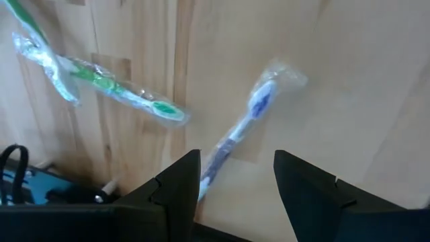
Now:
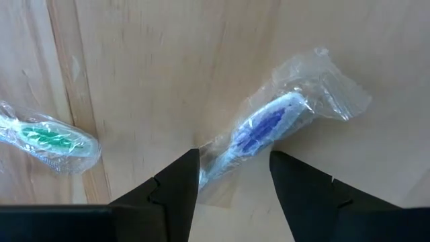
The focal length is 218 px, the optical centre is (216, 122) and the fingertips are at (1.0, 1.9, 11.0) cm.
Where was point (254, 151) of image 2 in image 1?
[261, 116]
